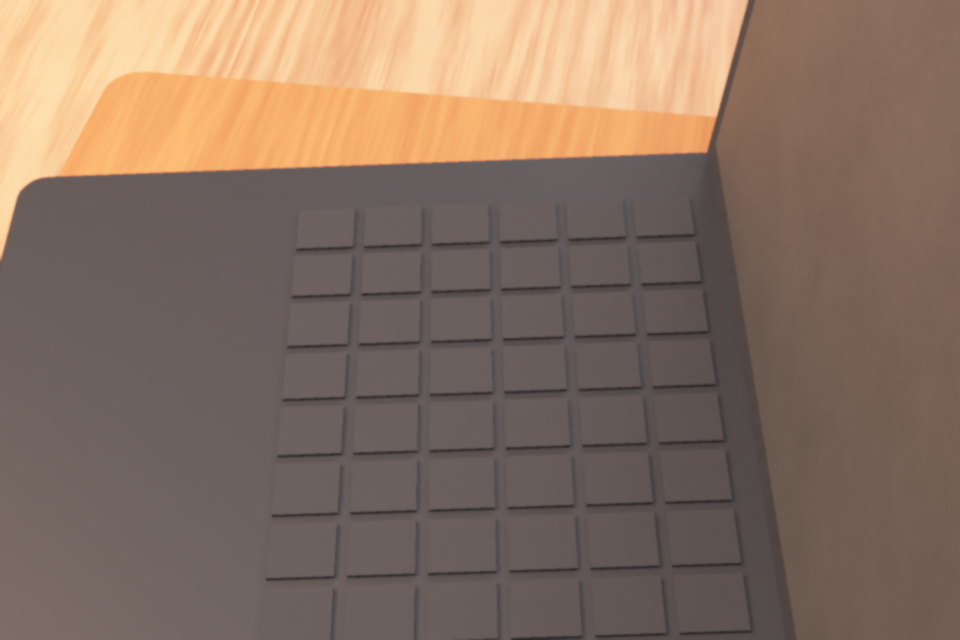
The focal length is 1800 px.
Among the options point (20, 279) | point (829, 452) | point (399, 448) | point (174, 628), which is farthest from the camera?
point (20, 279)

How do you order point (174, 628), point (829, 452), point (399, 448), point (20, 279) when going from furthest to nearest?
point (20, 279)
point (399, 448)
point (174, 628)
point (829, 452)

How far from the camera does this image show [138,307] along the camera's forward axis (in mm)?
489

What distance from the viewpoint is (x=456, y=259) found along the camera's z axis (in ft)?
1.627

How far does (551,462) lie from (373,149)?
14.8cm

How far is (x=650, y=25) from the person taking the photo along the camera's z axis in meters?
0.592

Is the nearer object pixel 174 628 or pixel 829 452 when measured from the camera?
pixel 829 452

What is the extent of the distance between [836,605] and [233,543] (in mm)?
146

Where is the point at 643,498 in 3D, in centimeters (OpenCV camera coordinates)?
(3.9, 4.3, 43.3)

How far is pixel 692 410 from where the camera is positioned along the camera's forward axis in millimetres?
453

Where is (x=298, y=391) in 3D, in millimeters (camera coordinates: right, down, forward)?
(-47, 18, 463)

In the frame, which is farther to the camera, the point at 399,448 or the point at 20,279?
the point at 20,279

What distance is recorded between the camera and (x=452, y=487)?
438 mm

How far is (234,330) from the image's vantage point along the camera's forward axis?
0.481m

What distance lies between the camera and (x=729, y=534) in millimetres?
425

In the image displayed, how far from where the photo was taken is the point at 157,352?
0.476 m

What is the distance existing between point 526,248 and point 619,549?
4.22 inches

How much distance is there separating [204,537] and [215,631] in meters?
0.028

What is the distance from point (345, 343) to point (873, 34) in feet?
0.552

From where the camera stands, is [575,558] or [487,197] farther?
[487,197]

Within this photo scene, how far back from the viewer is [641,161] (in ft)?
1.719

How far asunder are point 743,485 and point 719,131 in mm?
120

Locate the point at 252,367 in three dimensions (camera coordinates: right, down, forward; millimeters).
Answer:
(-60, 12, 471)
